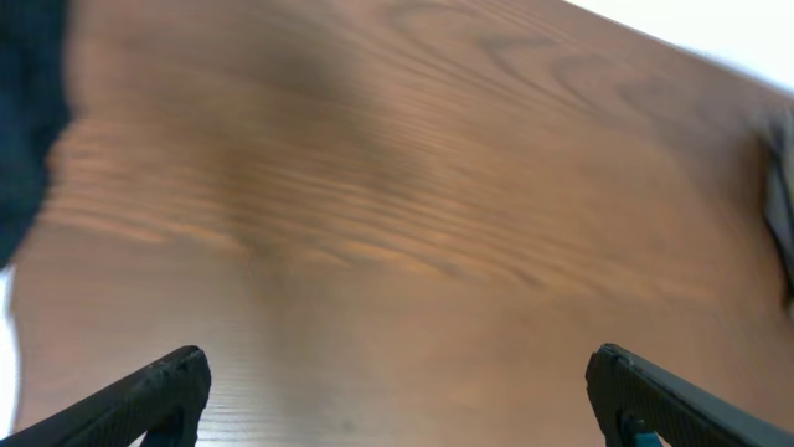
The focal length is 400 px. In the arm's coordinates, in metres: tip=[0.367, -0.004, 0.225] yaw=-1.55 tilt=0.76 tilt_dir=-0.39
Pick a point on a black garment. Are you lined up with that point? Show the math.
Black garment: at (34, 111)
Going straight down, the gripper lands at: (287, 332)
Error right in the picture: about -0.183 m
Error up in the picture: about 0.149 m
Picture right, in the arm's axes = (cos(yaw), sin(yaw)) = (cos(-1.55), sin(-1.55)) = (0.021, -1.000)
Picture up, in the arm's axes = (-sin(yaw), cos(yaw)) = (1.000, 0.021)
Move = error right * picture right + error up * picture up = -0.183 * (0.021, -1.000) + 0.149 * (1.000, 0.021) = (0.145, 0.186) m
Target = tip + move = (0.367, -0.004) + (0.145, 0.186) = (0.512, 0.182) m
Length of the move = sqrt(0.145^2 + 0.186^2) = 0.236 m
Lined up (within 0.02 m)? 0.236 >= 0.02, so no
